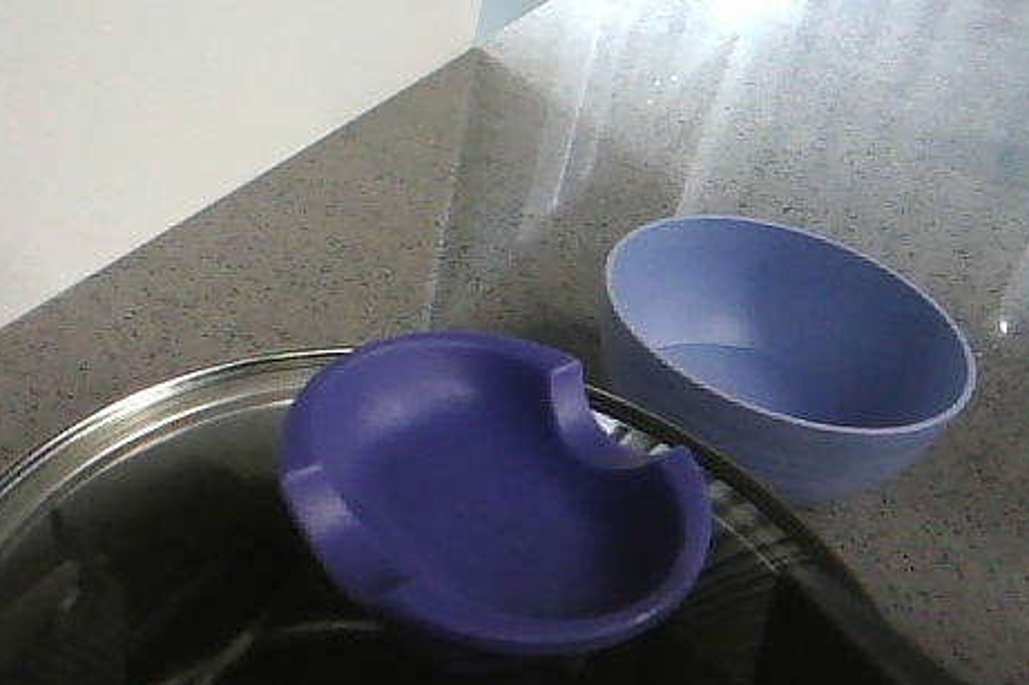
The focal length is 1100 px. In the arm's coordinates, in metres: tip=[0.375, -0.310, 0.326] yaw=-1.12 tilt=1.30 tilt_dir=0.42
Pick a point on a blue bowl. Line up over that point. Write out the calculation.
Blue bowl: at (771, 340)
Spot straight below the gripper: below the picture
Offset right in the picture ≈ 0.179 m
Offset up in the picture ≈ 0.338 m
Picture right, in the arm's axes = (cos(yaw), sin(yaw)) = (cos(-1.12), sin(-1.12)) = (0.436, -0.900)
Picture up, in the arm's axes = (-sin(yaw), cos(yaw)) = (0.900, 0.436)
Move = offset right × picture right + offset up × picture up = 0.179 × (0.436, -0.900) + 0.338 × (0.900, 0.436) = (0.382, -0.014) m
Target = tip + move = (0.375, -0.310) + (0.382, -0.014) = (0.757, -0.324) m
Length of the move = √(0.382² + (-0.014)²) = 0.382 m
Already lined up (within 0.02 m)? 0.382 ≥ 0.02, so no
